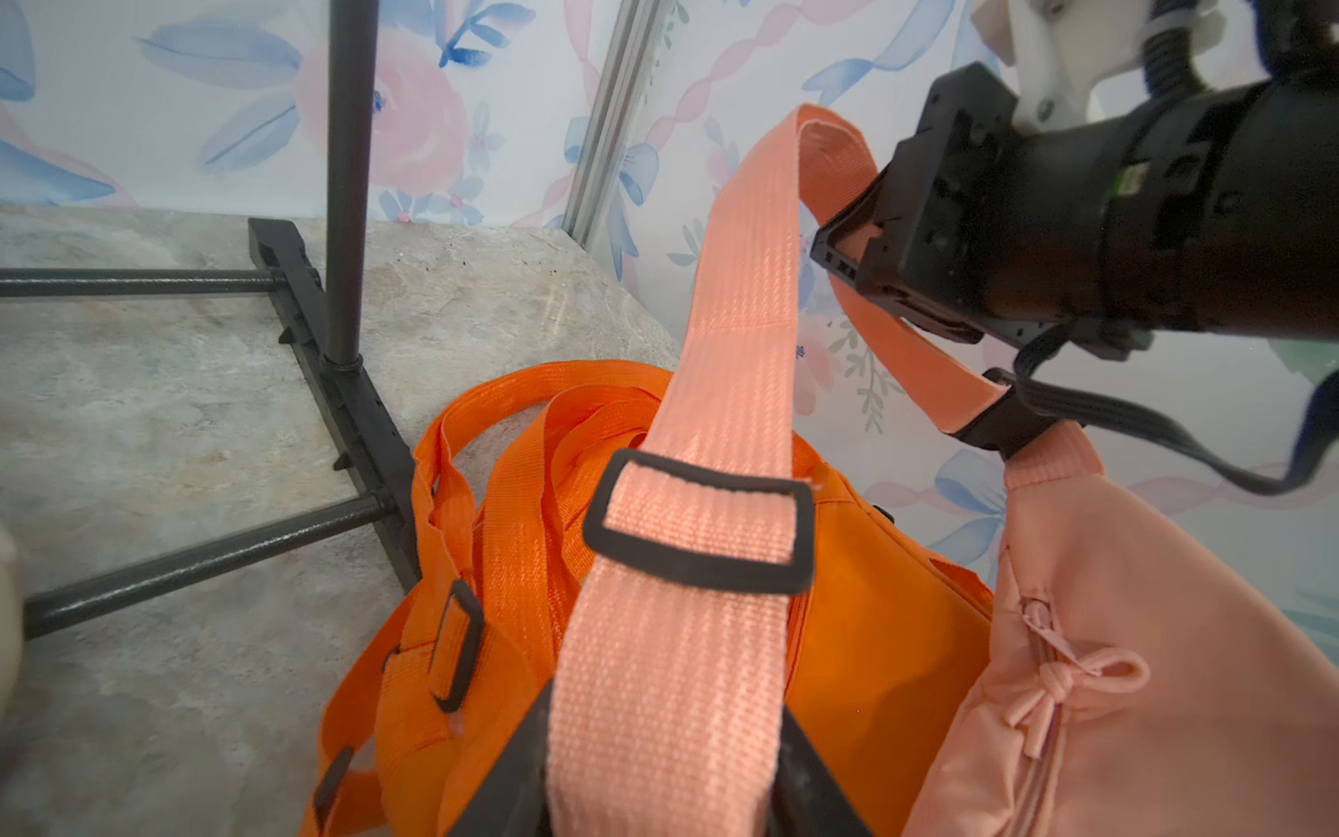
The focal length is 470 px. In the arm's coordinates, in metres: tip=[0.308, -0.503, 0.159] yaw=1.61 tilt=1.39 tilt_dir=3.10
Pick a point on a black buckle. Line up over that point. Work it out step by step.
Black buckle: at (462, 594)
Going straight down, the gripper lands at: (660, 691)
Offset right in the image ≈ -0.045 m
Offset up in the image ≈ 0.048 m
Image right, in the arm's axes = (cos(yaw), sin(yaw)) = (cos(1.61), sin(1.61)) = (-0.039, 0.999)
Image up, in the arm's axes = (-sin(yaw), cos(yaw)) = (-0.999, -0.039)
Move = offset right · image right + offset up · image up = -0.045 · (-0.039, 0.999) + 0.048 · (-0.999, -0.039) = (-0.046, -0.047) m
Goal = tip + move = (0.308, -0.503) + (-0.046, -0.047) = (0.262, -0.550) m
Length of the move = √((-0.046)² + (-0.047)²) = 0.066 m
Lined up before the move (within 0.02 m)? 0.066 ≥ 0.02, so no
